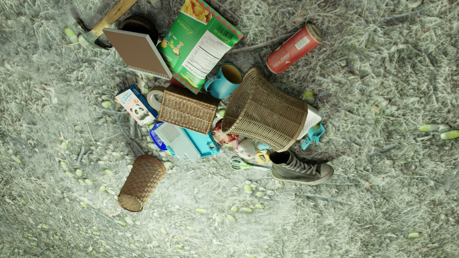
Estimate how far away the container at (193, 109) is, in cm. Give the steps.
Opposite edges: (161, 99), (215, 116)
Actual span across the view ≈ 19.3 cm
Apparent span = √((215 − 161)² + (116 − 99)²) = 57 px
Focal length ≈ 330 px
Depth = focal length × actual span / apparent span = 330 × 19.3 / 57 = 111.7 cm
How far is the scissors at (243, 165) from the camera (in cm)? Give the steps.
Opposite edges: (230, 166), (270, 168)
Actual span across the view ≈ 16.6 cm
Apparent span = √((270 − 230)² + (168 − 166)²) = 40 px
Depth = focal length × actual span / apparent span = 330 × 16.6 / 40 = 137.0 cm
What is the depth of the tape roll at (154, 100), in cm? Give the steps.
Opposite edges: (160, 86), (154, 109)
Actual span across the view ≈ 8.9 cm
Apparent span = √((160 − 154)² + (109 − 86)²) = 24 px
Depth = focal length × actual span / apparent span = 330 × 8.9 / 24 = 122.4 cm
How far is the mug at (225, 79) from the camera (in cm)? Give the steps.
Opposite edges: (211, 94), (238, 67)
Actual span across the view ≈ 12.3 cm
Apparent span = √((238 − 211)² + (94 − 67)²) = 38 px
Depth = focal length × actual span / apparent span = 330 × 12.3 / 38 = 106.8 cm
